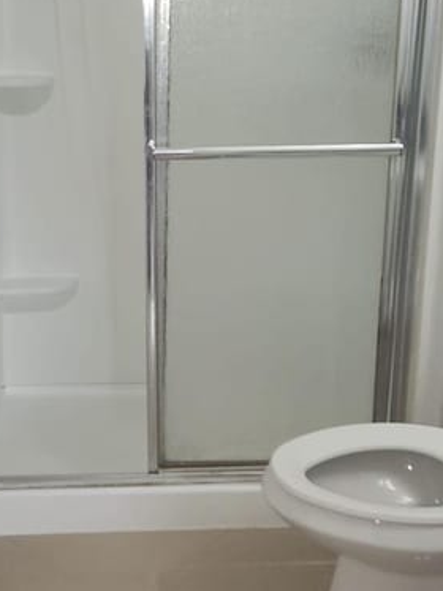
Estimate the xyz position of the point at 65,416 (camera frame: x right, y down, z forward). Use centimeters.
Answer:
(-48, 37, 280)

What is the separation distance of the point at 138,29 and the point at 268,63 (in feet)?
2.32

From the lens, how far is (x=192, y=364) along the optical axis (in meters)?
2.41

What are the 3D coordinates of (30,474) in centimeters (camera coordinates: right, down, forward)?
(-51, 47, 240)

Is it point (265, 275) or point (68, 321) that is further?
point (68, 321)

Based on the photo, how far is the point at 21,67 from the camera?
2.70 metres

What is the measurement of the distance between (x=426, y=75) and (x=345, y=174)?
316 millimetres

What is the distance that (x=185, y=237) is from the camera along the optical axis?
7.48 ft

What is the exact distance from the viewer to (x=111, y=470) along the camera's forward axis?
2.43 meters

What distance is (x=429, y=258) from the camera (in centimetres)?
222

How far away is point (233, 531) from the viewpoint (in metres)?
2.39

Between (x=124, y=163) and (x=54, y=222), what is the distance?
0.96 feet

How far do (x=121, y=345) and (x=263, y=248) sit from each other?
32.7 inches

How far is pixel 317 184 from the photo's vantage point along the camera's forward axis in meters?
2.31

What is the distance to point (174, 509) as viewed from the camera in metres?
2.37

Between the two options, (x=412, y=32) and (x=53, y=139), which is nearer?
(x=412, y=32)

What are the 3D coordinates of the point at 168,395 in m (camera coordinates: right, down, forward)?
(-0.14, 0.26, 2.41)

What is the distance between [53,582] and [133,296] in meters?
1.06

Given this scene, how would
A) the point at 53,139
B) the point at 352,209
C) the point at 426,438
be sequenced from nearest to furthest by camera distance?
the point at 426,438
the point at 352,209
the point at 53,139

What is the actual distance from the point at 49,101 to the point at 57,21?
0.80ft

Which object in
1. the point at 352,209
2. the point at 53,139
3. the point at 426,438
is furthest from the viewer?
the point at 53,139

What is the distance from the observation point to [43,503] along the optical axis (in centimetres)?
232

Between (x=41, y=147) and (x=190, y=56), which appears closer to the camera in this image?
(x=190, y=56)
